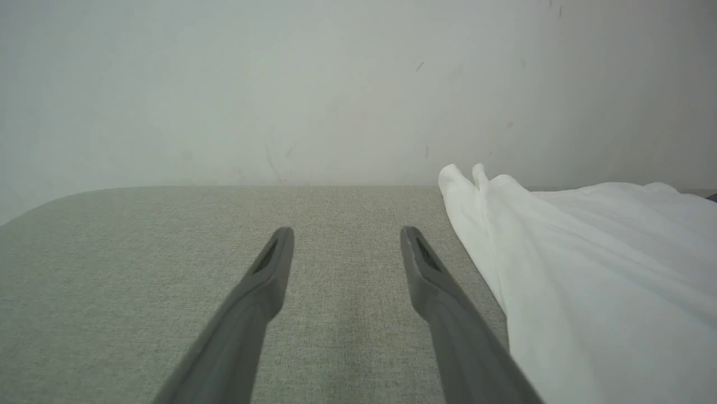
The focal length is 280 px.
**From the viewpoint of this shot, is the spot at <71, 211> under 7 inches away?**
nope

**closest to cam between the spot at <252, 330> and the spot at <72, 164>? Use a full sentence.**
Between the spot at <252, 330> and the spot at <72, 164>, the one more in the foreground is the spot at <252, 330>.

**Measure the spot at <72, 164> to the spot at <403, 136>, straight line. Use a full sentence.**
Going straight from the spot at <72, 164> to the spot at <403, 136> covers 23.2 inches.

**Checking: how far is the spot at <411, 92> from the spot at <252, 330>? Use a full sentence.**
The actual distance between the spot at <411, 92> and the spot at <252, 330> is close to 15.6 inches.

**Tell me the distance from the viewpoint to the spot at <411, 92>. Use a full sentence.**
The spot at <411, 92> lies at roughly 15.9 inches from the camera.

